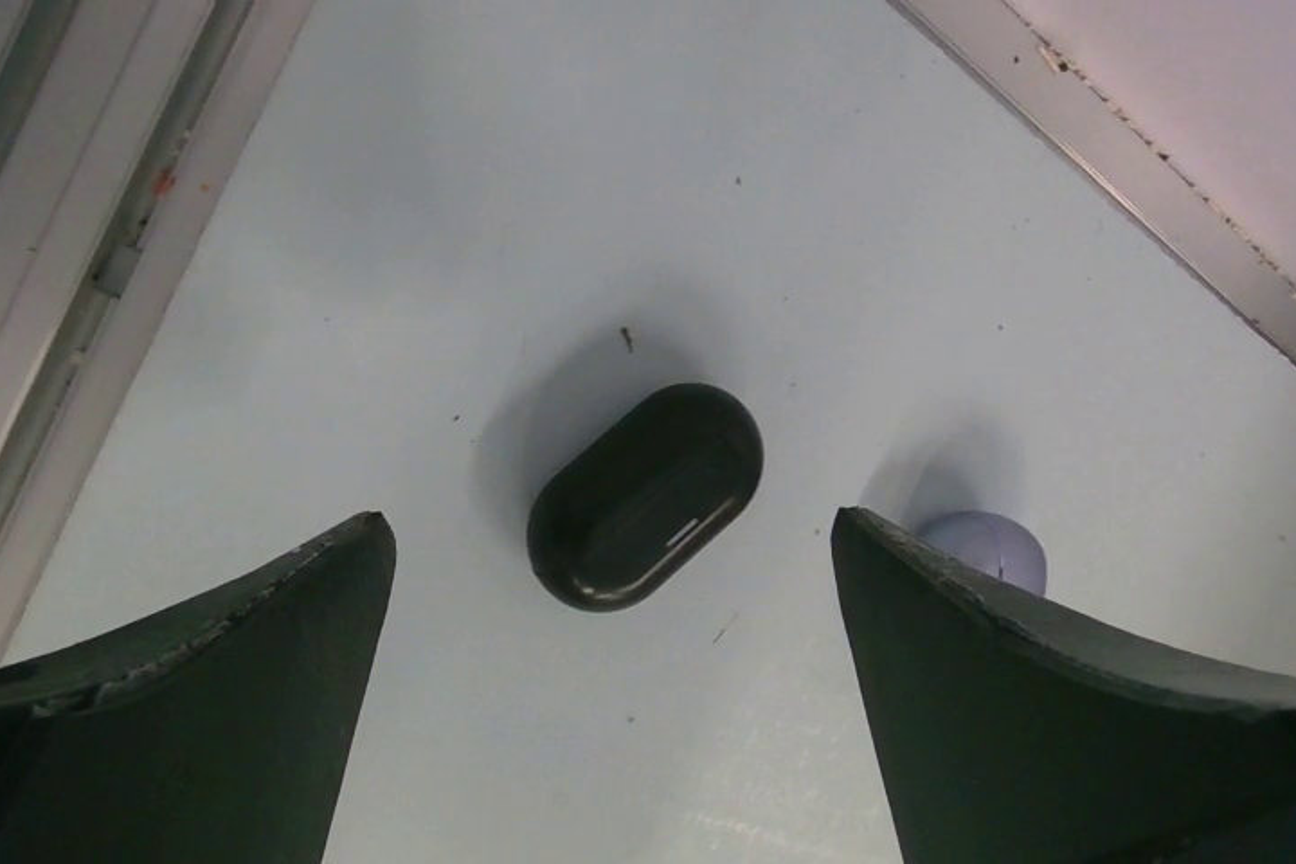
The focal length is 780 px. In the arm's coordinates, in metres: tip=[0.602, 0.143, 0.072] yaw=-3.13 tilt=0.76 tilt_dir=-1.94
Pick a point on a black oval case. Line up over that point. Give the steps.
Black oval case: at (647, 495)
Where the gripper would land: (557, 485)
Gap right in the picture ~ 0.020 m
Gap up in the picture ~ -0.002 m
Picture right, in the arm's axes = (cos(yaw), sin(yaw)) = (cos(-3.13), sin(-3.13)) = (-1.000, -0.012)
Picture up, in the arm's axes = (-sin(yaw), cos(yaw)) = (0.012, -1.000)
Move = gap right * picture right + gap up * picture up = 0.020 * (-1.000, -0.012) + (-0.002) * (0.012, -1.000) = (-0.020, 0.002) m
Goal = tip + move = (0.602, 0.143) + (-0.020, 0.002) = (0.582, 0.145) m
Distance to move = sqrt((-0.020)**2 + 0.002**2) = 0.02010 m
Lined up already (within 0.02 m)? 0.02010 >= 0.02, so no
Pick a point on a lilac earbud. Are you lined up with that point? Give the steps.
Lilac earbud: at (974, 535)
Where the gripper would land: (557, 485)
Gap right in the picture ~ 0.125 m
Gap up in the picture ~ -0.025 m
Picture right, in the arm's axes = (cos(yaw), sin(yaw)) = (cos(-3.13), sin(-3.13)) = (-1.000, -0.012)
Picture up, in the arm's axes = (-sin(yaw), cos(yaw)) = (0.012, -1.000)
Move = gap right * picture right + gap up * picture up = 0.125 * (-1.000, -0.012) + (-0.025) * (0.012, -1.000) = (-0.125, 0.024) m
Goal = tip + move = (0.602, 0.143) + (-0.125, 0.024) = (0.477, 0.167) m
Distance to move = sqrt((-0.125)**2 + 0.024**2) = 0.127 m
Lined up (within 0.02 m)? 0.127 >= 0.02, so no
